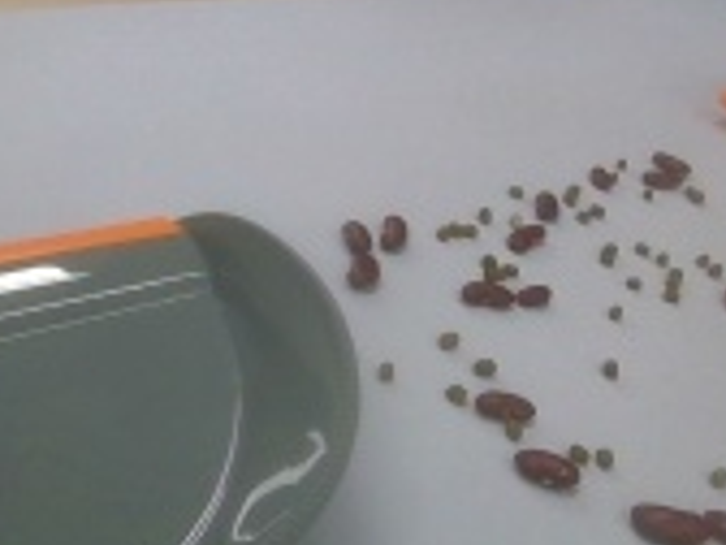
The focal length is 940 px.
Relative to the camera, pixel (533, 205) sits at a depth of 342 millimeters.
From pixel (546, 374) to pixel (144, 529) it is 119 millimeters.
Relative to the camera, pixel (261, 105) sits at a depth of 371 millimeters.
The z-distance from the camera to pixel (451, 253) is 302 millimeters.
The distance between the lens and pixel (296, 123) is 361 millimeters.
